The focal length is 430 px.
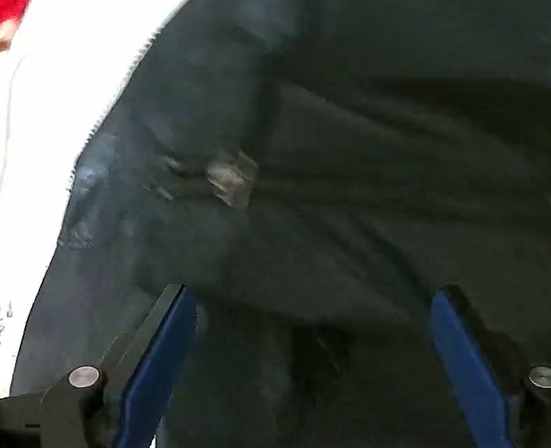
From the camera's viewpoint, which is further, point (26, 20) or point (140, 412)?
point (26, 20)

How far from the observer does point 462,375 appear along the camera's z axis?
0.277 ft

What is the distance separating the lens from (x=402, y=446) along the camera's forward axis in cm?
12.9

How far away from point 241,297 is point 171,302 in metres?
0.059

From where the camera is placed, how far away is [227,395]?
0.159 meters

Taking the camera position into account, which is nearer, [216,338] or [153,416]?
[153,416]

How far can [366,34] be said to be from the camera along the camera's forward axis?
0.484 feet

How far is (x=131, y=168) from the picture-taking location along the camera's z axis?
0.648 feet

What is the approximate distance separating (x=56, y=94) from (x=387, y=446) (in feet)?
0.876

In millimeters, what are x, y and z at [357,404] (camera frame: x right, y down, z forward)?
(27, 64, 139)

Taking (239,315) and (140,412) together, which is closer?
(140,412)

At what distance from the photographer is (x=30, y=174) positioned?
0.846ft

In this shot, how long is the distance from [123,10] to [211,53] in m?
0.085

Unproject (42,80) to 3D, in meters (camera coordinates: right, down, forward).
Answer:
(-0.167, -0.096, 0.258)

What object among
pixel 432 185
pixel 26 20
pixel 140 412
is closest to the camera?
pixel 140 412

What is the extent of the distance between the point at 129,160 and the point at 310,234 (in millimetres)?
101

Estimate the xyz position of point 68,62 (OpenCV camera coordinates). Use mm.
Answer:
(-137, -100, 241)

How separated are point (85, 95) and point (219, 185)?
120 millimetres

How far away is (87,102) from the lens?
8.90 inches

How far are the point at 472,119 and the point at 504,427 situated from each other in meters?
0.101

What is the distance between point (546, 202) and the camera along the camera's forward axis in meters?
0.117

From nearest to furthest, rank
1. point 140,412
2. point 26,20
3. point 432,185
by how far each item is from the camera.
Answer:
point 140,412
point 432,185
point 26,20

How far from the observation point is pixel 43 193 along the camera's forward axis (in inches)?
9.77
